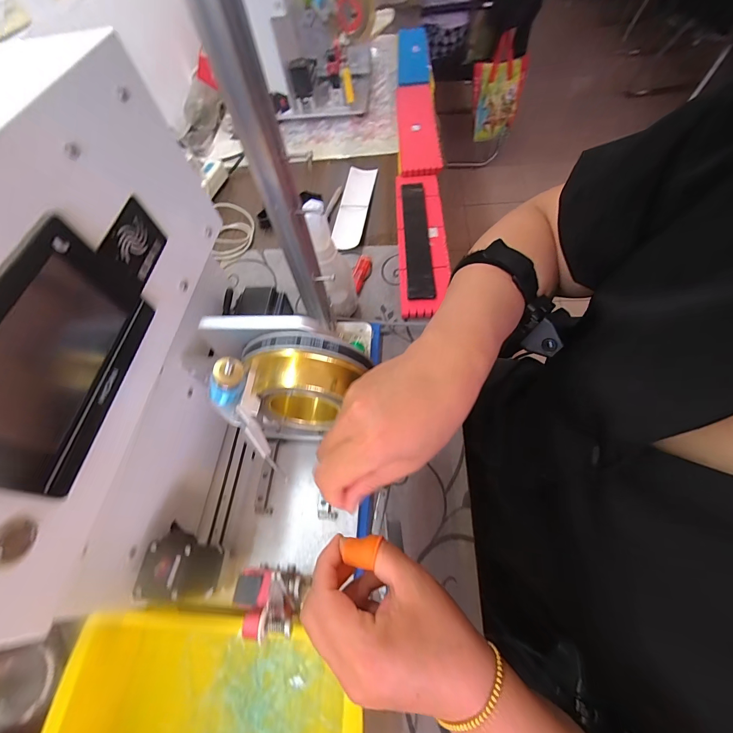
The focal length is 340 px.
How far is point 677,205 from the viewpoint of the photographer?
0.215 meters

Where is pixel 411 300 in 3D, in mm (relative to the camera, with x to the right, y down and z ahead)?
(68, -100, 516)

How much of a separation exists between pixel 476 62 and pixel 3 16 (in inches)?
58.50

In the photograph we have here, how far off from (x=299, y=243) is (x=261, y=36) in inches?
25.91

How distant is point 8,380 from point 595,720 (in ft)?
1.780

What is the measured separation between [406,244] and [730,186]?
1.350ft

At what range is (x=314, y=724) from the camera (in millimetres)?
304

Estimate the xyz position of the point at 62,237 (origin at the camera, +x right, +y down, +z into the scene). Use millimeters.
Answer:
(-172, -73, 192)

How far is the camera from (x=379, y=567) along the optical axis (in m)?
0.229

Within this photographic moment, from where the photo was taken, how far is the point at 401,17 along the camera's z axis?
1.082 meters

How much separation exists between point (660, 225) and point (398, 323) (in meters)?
0.317

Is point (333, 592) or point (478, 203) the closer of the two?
point (333, 592)

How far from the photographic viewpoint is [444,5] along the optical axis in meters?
1.231

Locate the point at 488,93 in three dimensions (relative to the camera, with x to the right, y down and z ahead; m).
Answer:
(0.511, -1.139, 1.419)

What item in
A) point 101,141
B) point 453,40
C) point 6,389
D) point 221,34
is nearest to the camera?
point 221,34

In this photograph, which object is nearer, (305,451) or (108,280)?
(108,280)

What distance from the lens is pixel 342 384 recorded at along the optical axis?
0.265 meters

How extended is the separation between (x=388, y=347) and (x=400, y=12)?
4.032 ft

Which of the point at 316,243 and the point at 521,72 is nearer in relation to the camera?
the point at 316,243

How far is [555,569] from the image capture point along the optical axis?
11.87 inches

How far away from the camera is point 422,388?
223 millimetres

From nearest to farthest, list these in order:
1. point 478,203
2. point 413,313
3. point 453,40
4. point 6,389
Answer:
point 6,389
point 413,313
point 453,40
point 478,203

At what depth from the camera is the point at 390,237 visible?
23.42 inches
